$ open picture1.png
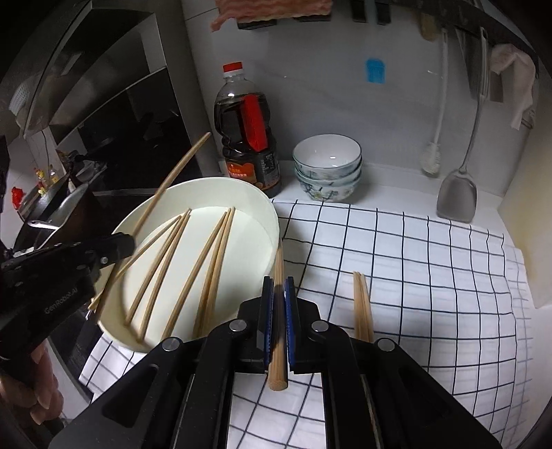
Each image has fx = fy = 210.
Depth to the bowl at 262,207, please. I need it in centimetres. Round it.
30
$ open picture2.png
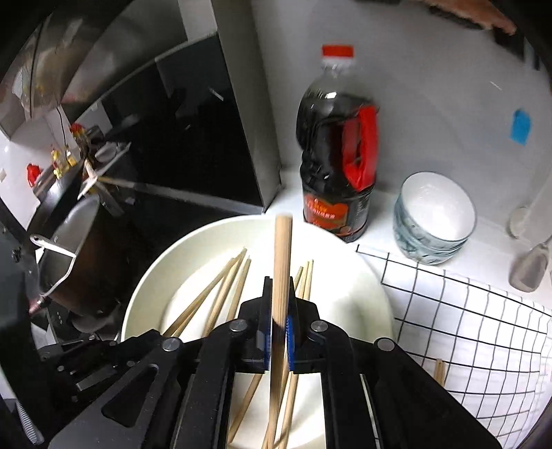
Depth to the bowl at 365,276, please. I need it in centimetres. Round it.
20
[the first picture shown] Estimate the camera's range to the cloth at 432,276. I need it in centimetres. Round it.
25
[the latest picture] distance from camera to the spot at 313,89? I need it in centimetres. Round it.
17
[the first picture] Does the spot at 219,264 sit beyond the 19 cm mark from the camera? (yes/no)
yes
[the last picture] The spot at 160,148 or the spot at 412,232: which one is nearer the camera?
spot at 412,232
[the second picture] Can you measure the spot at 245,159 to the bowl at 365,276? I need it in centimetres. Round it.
22
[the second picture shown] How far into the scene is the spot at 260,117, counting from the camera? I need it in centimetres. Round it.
28
